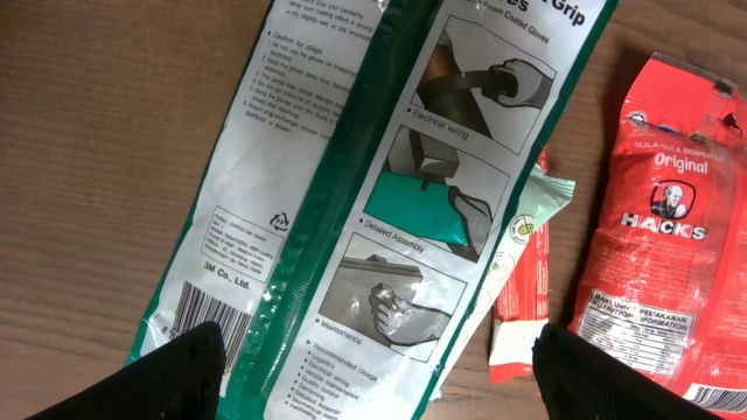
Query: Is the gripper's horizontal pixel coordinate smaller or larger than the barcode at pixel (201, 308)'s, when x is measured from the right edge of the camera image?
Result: smaller
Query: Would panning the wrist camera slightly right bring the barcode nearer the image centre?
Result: no
